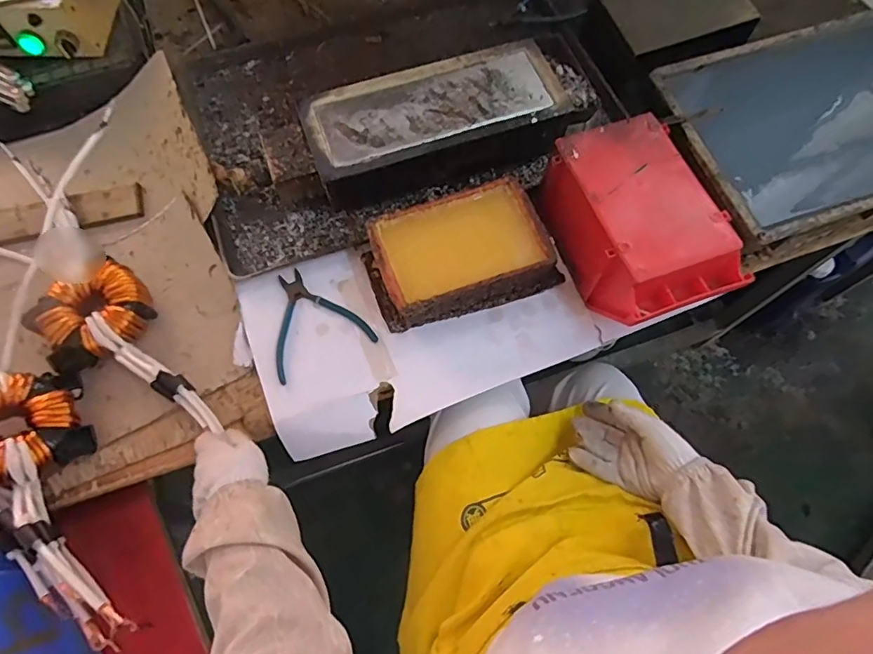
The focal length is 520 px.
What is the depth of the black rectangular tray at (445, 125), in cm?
72.2
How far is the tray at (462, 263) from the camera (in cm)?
65.2
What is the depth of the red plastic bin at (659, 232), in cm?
63.0
